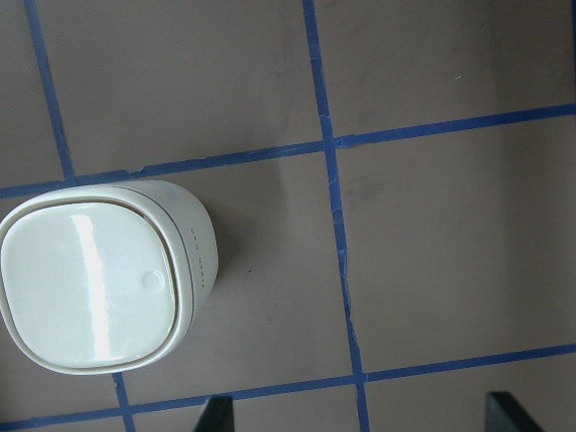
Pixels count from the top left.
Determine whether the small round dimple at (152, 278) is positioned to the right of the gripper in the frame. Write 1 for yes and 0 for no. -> 0
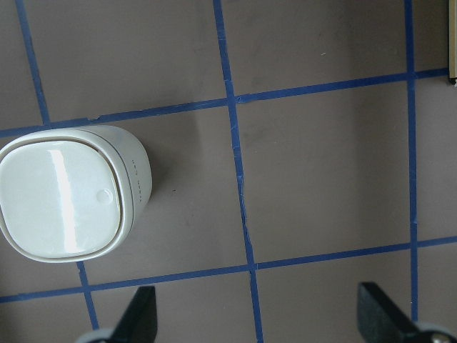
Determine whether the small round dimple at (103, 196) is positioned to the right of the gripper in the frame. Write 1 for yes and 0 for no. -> 0
